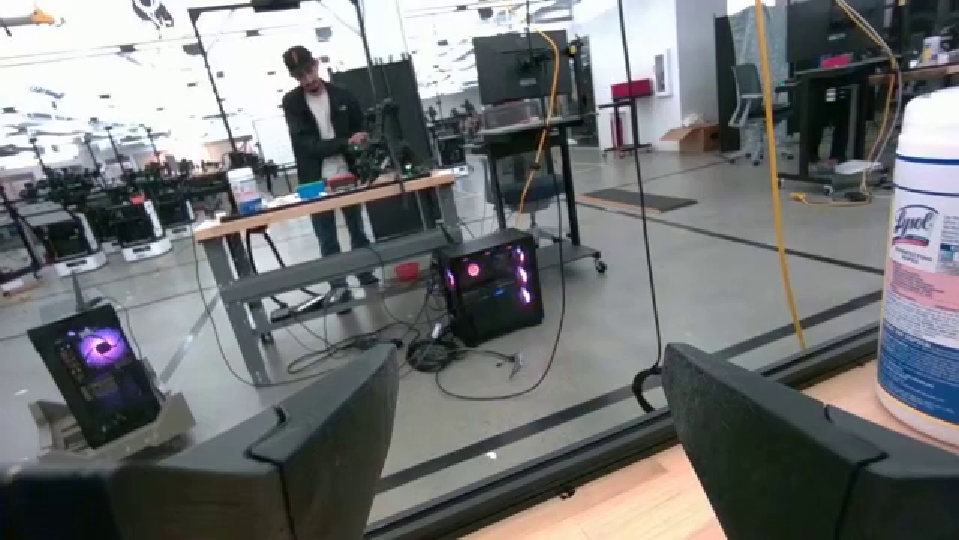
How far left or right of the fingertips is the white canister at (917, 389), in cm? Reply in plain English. In the left-right direction, the white canister at (917, 389) is displaced from the claw by 23.5 cm right.
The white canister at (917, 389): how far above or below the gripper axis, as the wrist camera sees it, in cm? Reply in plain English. Aligning the fingers with the white canister at (917, 389), as seen in the wrist camera, takes a vertical move of 9.8 cm down.
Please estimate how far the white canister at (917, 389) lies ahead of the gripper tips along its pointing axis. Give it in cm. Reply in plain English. The fingertips would draw even with the white canister at (917, 389) after a forward move of 13.8 cm.
